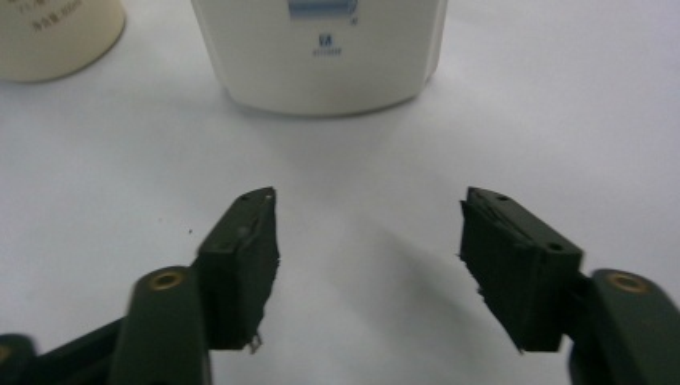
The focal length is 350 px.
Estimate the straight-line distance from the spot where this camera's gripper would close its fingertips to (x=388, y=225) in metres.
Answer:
0.025

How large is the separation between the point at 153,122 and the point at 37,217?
0.060m

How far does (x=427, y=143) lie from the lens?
151mm

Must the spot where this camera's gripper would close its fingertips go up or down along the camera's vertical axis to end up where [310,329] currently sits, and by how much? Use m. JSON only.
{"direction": "down", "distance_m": 0.040}

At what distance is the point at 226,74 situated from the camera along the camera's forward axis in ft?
0.487

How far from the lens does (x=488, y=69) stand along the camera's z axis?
0.560ft

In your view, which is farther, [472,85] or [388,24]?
[472,85]

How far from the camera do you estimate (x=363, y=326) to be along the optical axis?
0.117 metres

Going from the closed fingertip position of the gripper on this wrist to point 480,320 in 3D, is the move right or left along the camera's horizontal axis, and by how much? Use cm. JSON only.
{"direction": "right", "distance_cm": 3.9}

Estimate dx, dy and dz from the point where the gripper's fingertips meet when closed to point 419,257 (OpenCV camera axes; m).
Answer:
(0.021, 0.017, 0.016)

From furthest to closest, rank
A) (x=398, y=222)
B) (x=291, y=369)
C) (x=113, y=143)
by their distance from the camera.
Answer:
1. (x=113, y=143)
2. (x=398, y=222)
3. (x=291, y=369)

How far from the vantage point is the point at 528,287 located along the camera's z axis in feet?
0.228

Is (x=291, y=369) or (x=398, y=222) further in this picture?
(x=398, y=222)

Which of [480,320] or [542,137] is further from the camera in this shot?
[542,137]

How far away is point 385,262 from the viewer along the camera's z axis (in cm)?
12.8

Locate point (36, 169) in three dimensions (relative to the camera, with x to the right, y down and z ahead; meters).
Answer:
(-0.133, -0.010, 0.152)

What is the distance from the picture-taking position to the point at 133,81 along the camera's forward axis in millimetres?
175

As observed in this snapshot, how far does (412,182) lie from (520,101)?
6.8 centimetres

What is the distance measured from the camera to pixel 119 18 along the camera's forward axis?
0.189 meters

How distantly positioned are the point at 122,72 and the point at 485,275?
192 mm

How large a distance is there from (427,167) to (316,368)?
8.7cm

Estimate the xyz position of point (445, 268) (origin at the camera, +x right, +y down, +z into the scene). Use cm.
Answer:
(3.8, 2.8, 12.6)

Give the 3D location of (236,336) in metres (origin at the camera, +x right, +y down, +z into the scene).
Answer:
(-0.021, 0.030, 0.072)

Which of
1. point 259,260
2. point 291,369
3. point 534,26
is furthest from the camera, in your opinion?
point 534,26

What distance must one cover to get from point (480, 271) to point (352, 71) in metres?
0.091

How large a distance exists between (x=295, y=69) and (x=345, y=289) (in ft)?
0.285

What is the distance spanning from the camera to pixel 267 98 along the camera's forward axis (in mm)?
154
